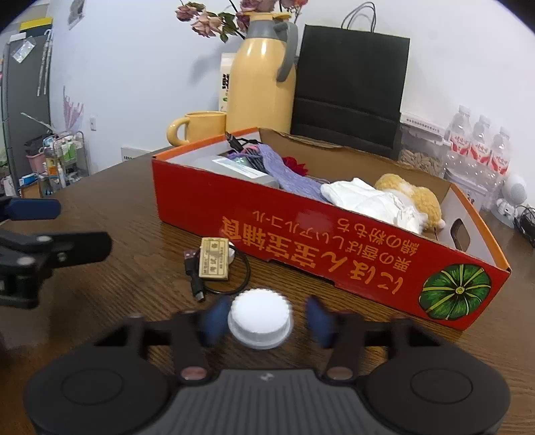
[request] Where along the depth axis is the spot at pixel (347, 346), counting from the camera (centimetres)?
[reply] about 7.0 cm
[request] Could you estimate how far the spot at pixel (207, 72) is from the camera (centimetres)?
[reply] about 68.7 cm
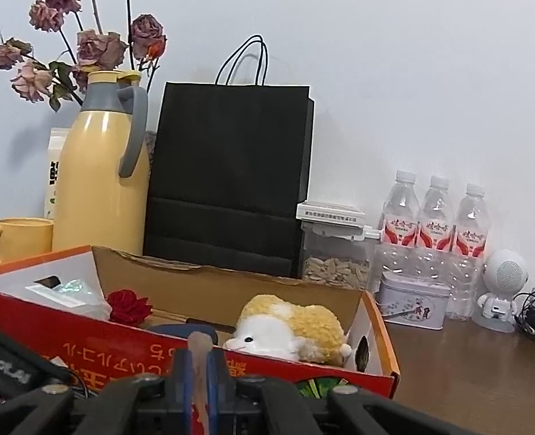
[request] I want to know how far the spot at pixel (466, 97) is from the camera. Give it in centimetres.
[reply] about 68.7 cm
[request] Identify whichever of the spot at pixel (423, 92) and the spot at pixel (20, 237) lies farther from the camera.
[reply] the spot at pixel (423, 92)
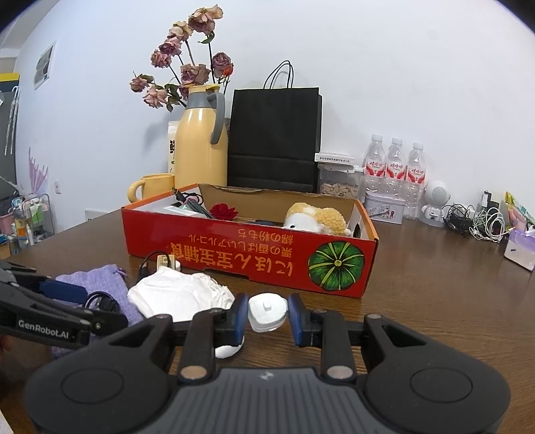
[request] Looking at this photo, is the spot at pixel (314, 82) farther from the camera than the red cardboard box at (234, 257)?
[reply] yes
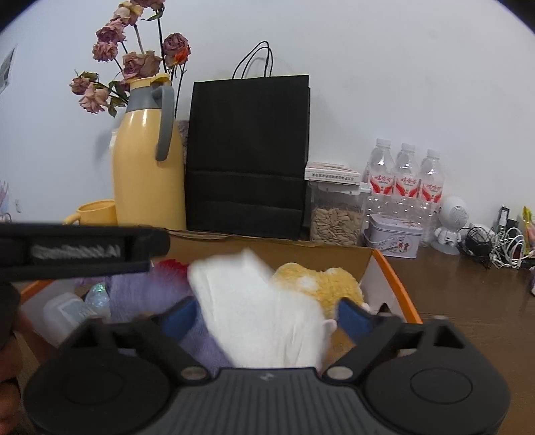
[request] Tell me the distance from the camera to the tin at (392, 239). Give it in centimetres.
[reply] about 43.0 cm
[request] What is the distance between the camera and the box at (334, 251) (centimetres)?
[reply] about 28.9 cm
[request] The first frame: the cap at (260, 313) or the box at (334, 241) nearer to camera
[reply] the cap
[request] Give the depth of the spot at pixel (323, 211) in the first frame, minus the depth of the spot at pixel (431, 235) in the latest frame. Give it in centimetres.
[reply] -33.4 cm
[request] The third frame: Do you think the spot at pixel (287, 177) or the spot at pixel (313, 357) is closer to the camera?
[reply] the spot at pixel (313, 357)
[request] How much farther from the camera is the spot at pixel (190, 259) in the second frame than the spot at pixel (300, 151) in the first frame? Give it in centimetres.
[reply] 30.1 cm
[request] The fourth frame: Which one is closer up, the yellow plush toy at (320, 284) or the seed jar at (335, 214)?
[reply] the yellow plush toy
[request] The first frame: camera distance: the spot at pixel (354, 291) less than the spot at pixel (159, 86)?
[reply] yes
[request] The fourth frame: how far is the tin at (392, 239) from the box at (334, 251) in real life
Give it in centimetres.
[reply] about 21.2 cm
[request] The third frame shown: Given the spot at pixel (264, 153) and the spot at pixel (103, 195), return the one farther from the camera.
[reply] the spot at pixel (103, 195)
